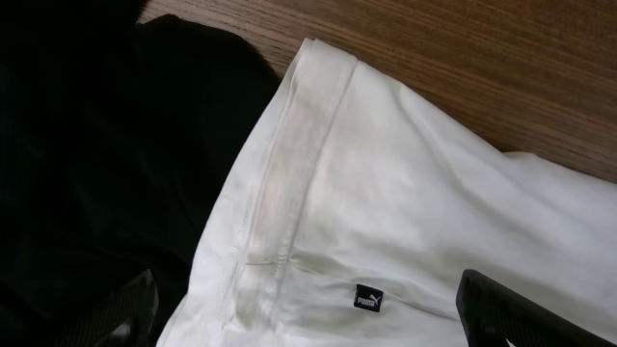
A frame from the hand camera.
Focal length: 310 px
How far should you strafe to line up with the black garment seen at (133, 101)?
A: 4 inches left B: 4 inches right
A: 4 inches left
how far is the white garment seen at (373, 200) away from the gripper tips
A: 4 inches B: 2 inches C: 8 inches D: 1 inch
A: 4 inches
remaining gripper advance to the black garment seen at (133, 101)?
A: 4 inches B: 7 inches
A: 4 inches
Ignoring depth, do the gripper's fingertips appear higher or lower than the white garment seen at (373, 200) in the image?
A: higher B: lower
B: lower
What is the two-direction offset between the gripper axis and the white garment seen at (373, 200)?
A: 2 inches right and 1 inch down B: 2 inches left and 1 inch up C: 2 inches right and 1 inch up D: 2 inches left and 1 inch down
A: 2 inches right and 1 inch down
